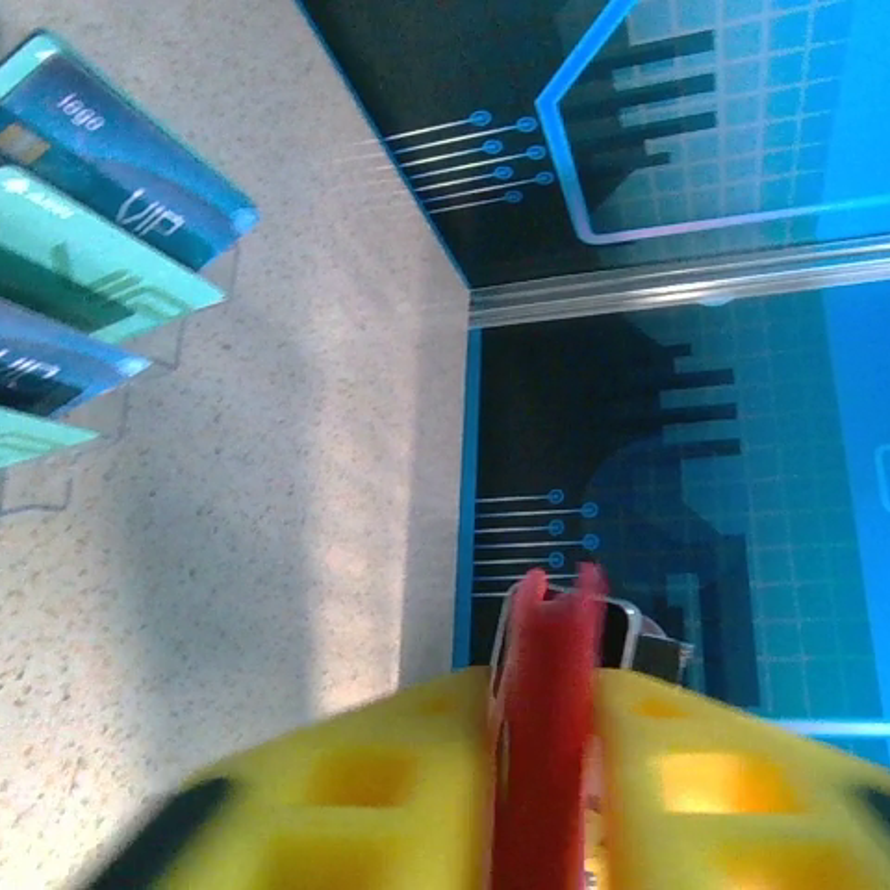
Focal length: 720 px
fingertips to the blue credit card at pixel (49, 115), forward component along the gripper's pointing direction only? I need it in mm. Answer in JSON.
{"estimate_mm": 139}

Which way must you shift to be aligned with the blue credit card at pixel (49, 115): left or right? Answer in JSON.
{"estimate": "left"}

